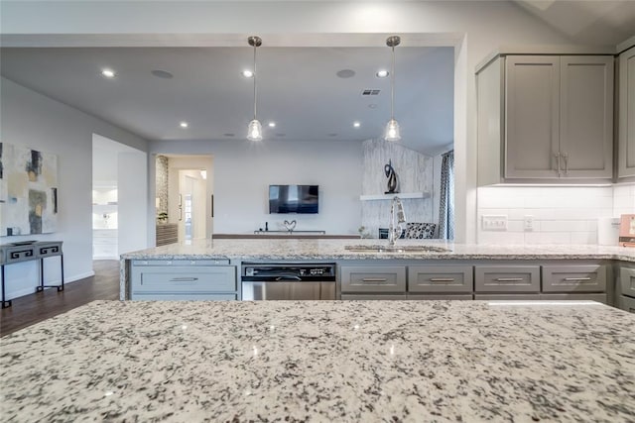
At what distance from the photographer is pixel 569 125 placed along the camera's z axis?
2088 millimetres

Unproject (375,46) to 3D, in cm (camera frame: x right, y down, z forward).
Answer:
(50, -142, 250)

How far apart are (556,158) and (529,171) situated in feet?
0.70

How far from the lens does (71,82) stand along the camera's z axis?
3.81 metres

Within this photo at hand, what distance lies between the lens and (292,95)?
4137 mm

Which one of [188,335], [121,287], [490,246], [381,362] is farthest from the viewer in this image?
[490,246]

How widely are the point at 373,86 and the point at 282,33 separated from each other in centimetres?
178

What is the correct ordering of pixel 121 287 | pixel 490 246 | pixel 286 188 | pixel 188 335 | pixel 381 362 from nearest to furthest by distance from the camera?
pixel 381 362 < pixel 188 335 < pixel 121 287 < pixel 490 246 < pixel 286 188

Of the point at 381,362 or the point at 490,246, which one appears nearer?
the point at 381,362

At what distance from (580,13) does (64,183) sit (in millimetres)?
6485

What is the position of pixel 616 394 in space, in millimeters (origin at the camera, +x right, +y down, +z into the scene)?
(442, 271, 432)

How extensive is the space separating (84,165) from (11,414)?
5.93m

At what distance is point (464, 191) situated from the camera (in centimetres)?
234

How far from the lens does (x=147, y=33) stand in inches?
91.7

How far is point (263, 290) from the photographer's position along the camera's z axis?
189cm

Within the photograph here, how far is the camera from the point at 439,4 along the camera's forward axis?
234cm

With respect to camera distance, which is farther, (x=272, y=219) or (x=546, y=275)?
(x=272, y=219)

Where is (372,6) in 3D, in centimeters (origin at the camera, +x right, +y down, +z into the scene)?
(44, -164, 233)

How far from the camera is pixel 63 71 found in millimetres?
3508

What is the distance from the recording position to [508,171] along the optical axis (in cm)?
208

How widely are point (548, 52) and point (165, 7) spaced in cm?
290

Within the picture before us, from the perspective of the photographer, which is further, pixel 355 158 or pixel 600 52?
pixel 355 158

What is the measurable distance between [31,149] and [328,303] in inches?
206
